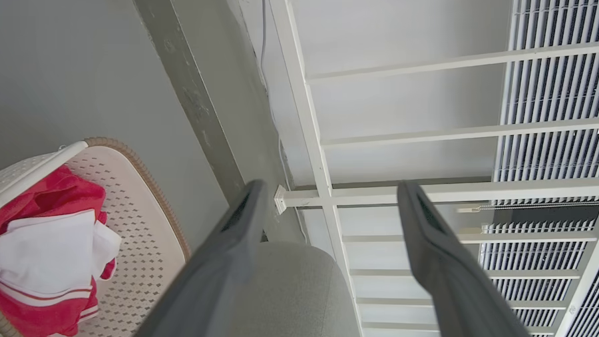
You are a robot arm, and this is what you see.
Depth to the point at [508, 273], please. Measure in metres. 1.041
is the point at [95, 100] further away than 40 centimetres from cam yes
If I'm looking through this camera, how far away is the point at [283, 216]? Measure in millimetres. 1126
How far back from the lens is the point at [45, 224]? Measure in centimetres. 38.8
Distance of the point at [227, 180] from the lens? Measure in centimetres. 86.9
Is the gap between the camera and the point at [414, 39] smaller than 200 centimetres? yes
